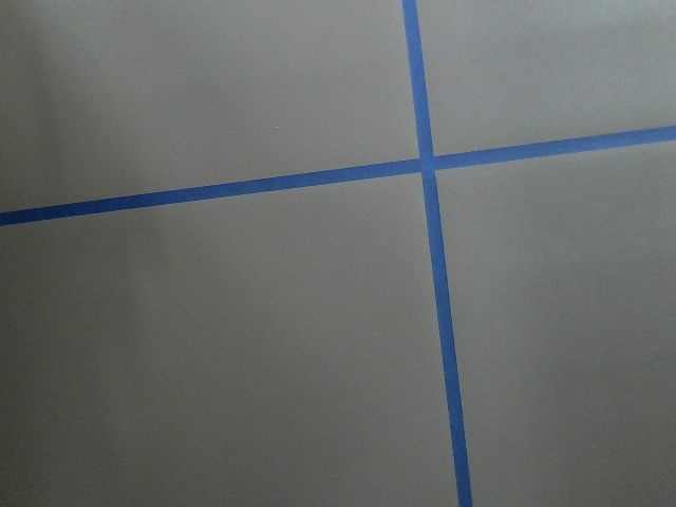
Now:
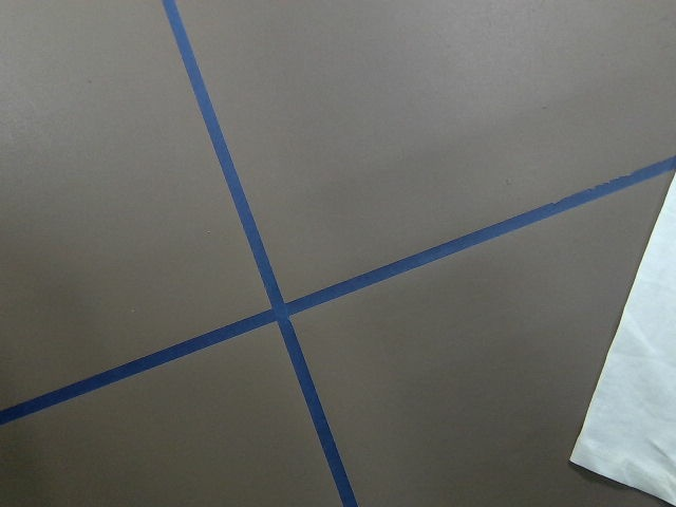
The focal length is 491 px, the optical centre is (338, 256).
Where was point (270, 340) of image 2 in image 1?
[410, 190]
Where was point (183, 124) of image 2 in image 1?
out of view
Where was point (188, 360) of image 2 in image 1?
[322, 191]
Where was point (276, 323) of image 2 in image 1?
[420, 175]
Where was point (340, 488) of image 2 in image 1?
[445, 354]
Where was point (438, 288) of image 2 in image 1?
[606, 180]
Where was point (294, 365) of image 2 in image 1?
[428, 222]
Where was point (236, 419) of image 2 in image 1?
[356, 261]
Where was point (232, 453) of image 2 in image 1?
[346, 292]
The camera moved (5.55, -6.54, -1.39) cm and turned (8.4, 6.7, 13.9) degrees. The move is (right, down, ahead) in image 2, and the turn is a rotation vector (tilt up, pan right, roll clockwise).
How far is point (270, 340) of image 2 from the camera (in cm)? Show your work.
Match in image 1: (410, 190)
Lens distortion: small
With the camera's turn undone = (410, 190) rotated by (-8.4, -6.7, -13.9) degrees = (343, 254)
Shift in y = 254 - 340 = -86 px
Pixels from centre = 254 - 256 = -2 px
Depth = (focal length × move down - pixels from centre × move ahead) / shift = (491 × (-6.54) - (-2) × (-1.39)) / (-86) = (-3211.14 - 2.78) / (-86) = -3213.92 / (-86) = 37.4 cm
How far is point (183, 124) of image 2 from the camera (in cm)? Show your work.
Match in image 1: out of view, so can't triangulate
Depth ≈ 39.3 cm
